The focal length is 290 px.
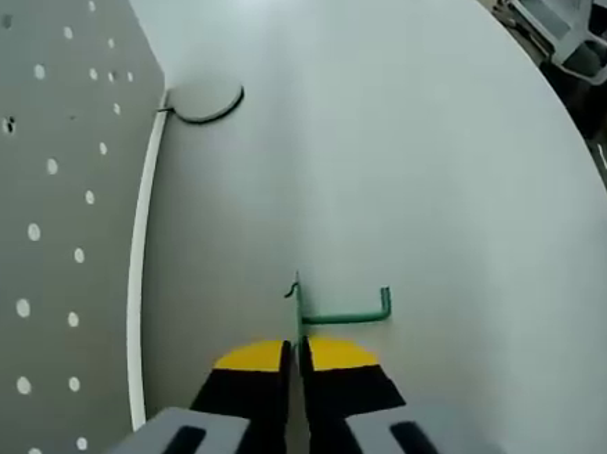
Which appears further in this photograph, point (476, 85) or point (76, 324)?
point (476, 85)

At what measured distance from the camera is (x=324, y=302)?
0.436 ft

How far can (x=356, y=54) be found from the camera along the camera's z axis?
7.68 inches

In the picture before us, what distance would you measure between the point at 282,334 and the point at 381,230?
0.230ft

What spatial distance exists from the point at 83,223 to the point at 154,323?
0.202ft

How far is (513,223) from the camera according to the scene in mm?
143

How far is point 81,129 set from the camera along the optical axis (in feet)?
0.300

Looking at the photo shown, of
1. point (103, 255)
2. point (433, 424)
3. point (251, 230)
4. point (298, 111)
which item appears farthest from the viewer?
point (298, 111)

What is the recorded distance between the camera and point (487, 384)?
0.370 feet

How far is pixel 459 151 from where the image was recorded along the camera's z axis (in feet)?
0.529

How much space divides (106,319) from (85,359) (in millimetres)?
24

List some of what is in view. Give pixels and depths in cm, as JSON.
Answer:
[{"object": "green hook", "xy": [340, 319], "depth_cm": 13.0}, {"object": "white table", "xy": [397, 143], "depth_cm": 16.4}]

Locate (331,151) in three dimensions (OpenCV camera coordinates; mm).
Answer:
(16, -43, 162)

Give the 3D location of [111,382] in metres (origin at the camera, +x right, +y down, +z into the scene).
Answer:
(-0.083, 0.072, 0.096)

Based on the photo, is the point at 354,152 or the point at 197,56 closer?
the point at 354,152

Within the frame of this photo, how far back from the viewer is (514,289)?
130 mm

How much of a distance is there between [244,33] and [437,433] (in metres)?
0.280

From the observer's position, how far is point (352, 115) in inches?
6.78
